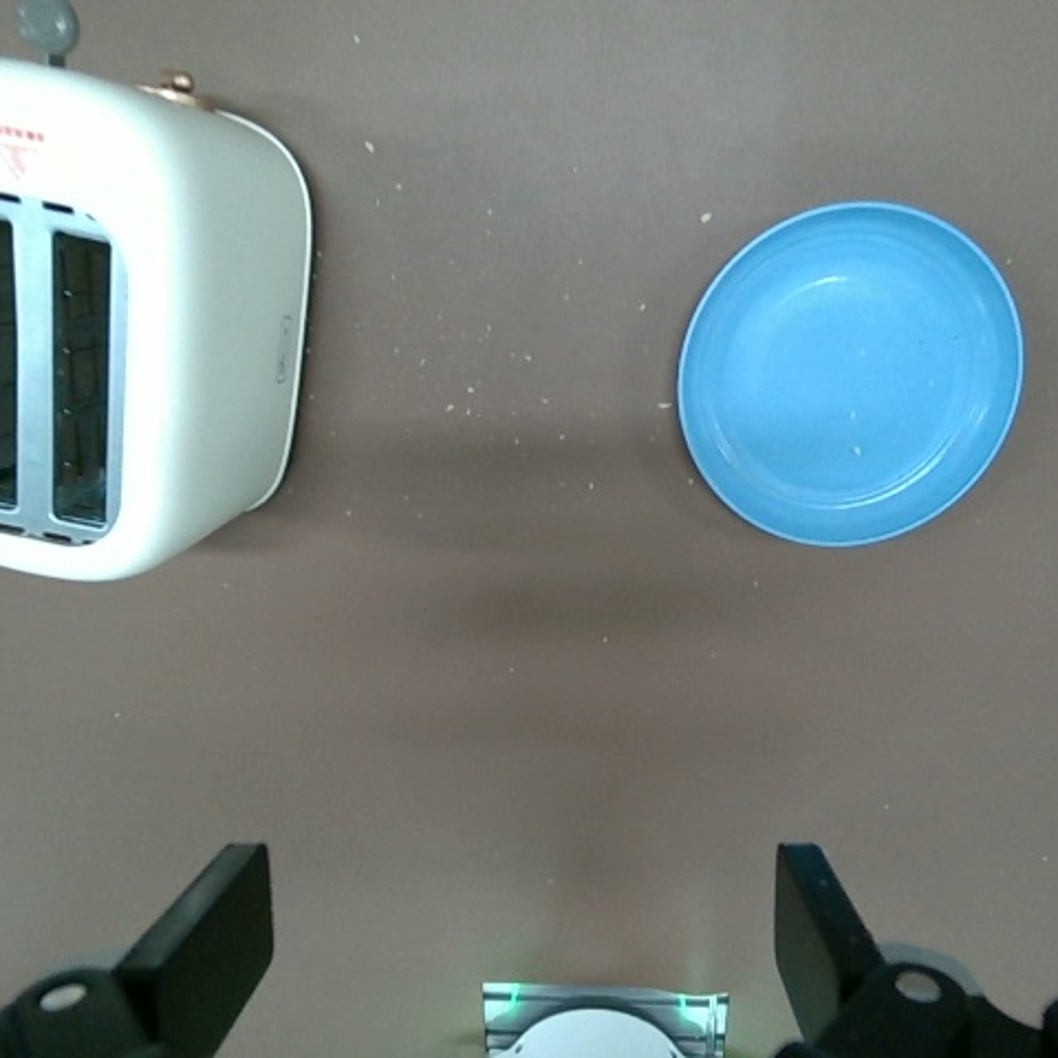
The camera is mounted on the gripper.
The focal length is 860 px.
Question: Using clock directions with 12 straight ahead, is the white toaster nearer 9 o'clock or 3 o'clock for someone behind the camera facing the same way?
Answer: 9 o'clock.

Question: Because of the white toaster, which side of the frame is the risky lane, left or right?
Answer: Left.

